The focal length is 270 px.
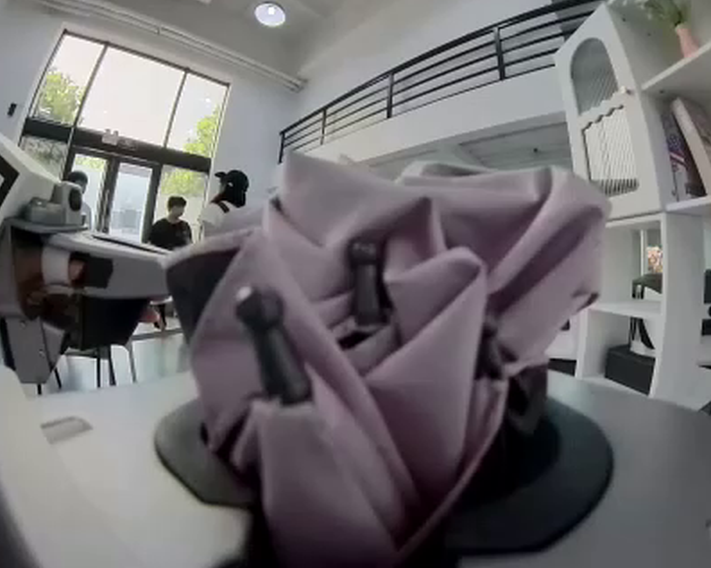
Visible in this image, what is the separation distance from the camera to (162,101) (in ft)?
11.892

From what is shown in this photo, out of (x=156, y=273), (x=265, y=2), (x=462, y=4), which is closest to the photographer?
(x=156, y=273)

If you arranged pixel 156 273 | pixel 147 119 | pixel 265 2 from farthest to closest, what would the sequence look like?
1. pixel 147 119
2. pixel 265 2
3. pixel 156 273

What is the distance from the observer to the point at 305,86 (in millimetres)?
4219

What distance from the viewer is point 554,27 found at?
140.9 cm

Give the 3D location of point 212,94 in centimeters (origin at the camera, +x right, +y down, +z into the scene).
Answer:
(-282.5, -341.1, 400.8)

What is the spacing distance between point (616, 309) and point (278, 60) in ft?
20.016

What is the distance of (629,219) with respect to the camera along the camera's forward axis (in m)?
0.489

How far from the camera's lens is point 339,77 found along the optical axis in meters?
3.555

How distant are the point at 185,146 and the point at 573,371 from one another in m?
5.931

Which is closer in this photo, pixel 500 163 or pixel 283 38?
pixel 500 163

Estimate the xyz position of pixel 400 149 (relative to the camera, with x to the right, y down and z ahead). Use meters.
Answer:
(0.490, -1.485, 2.718)

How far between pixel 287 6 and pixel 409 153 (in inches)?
149.23

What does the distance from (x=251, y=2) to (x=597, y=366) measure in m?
6.297

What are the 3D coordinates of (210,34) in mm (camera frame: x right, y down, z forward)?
(-2793, -4266, 3291)

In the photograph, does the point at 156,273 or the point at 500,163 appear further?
the point at 500,163

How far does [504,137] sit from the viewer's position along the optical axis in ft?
8.095

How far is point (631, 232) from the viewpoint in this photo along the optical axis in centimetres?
62.9

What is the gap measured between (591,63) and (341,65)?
169.49 inches

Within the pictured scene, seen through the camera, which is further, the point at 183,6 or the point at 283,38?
the point at 283,38

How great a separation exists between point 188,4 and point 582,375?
6756 mm

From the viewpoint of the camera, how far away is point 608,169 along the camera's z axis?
20.58 inches

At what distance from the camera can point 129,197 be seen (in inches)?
153.19
